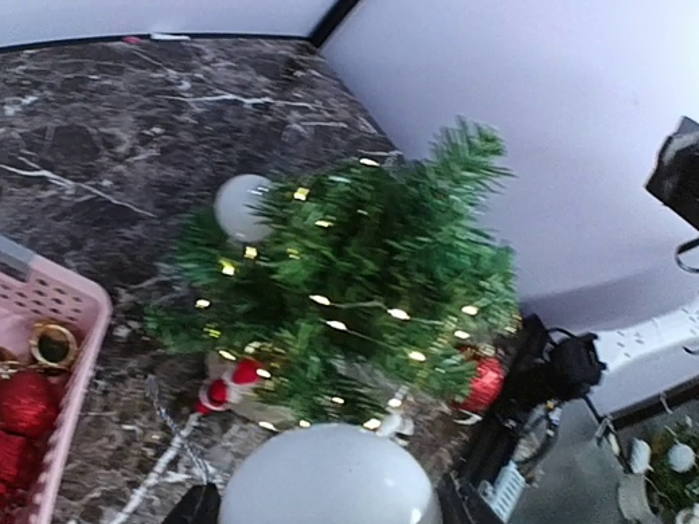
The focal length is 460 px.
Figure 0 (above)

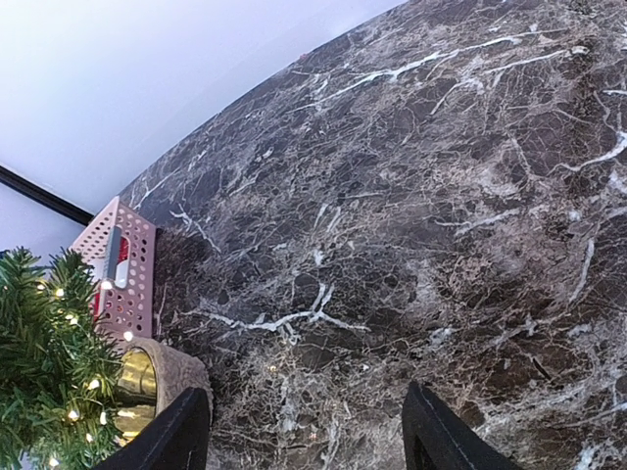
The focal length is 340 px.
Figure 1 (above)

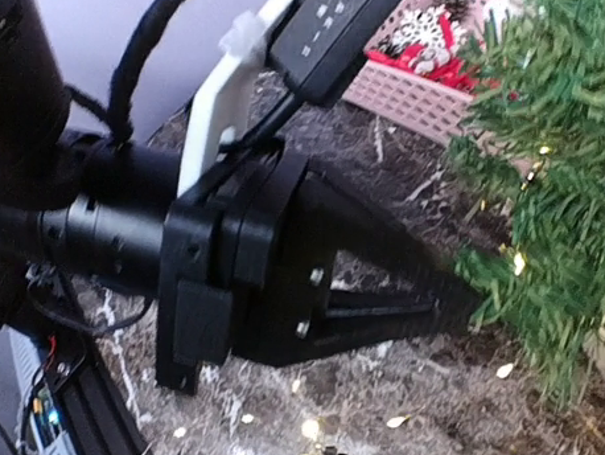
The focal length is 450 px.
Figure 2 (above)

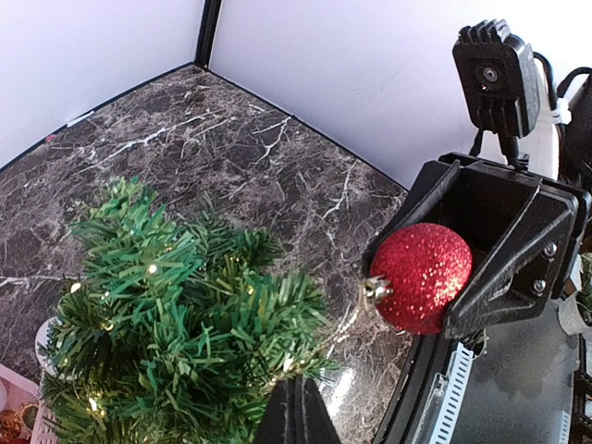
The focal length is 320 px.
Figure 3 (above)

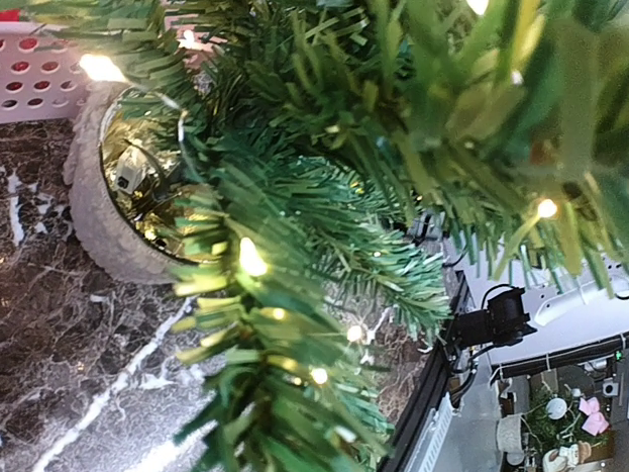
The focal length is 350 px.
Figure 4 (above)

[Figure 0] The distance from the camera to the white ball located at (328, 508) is 7.3 cm.
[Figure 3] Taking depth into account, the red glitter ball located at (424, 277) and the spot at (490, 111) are 8.8 cm apart.
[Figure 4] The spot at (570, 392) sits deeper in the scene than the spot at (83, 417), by 50.5 cm.
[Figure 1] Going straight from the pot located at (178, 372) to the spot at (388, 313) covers 17.8 cm.
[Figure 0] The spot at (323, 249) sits 24.1 cm from the camera.
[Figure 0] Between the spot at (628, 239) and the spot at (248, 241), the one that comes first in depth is the spot at (248, 241).
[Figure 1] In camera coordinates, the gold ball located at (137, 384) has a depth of 26.1 cm.
